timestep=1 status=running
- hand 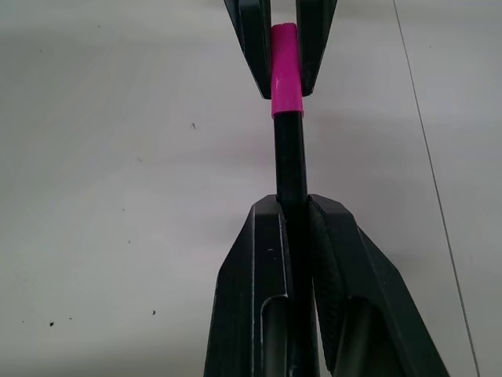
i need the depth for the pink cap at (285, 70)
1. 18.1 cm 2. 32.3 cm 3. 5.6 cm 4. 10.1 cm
4. 10.1 cm
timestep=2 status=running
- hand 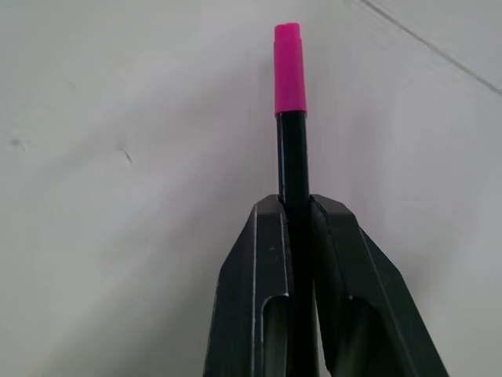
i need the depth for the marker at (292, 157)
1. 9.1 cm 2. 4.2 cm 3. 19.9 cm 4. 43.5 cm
1. 9.1 cm
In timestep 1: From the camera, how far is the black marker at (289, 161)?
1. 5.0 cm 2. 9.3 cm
2. 9.3 cm
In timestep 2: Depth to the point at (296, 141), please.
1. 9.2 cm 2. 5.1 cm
1. 9.2 cm
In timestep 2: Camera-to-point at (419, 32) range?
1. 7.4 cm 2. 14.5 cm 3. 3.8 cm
2. 14.5 cm
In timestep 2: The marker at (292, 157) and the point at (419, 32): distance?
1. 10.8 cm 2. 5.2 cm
1. 10.8 cm
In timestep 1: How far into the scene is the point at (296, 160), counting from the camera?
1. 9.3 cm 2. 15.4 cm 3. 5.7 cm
1. 9.3 cm
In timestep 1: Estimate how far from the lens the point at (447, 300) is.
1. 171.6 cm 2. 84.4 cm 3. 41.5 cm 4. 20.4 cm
4. 20.4 cm
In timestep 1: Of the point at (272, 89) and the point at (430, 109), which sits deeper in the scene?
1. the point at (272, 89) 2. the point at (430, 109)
2. the point at (430, 109)
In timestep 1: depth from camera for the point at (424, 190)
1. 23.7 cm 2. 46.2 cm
1. 23.7 cm
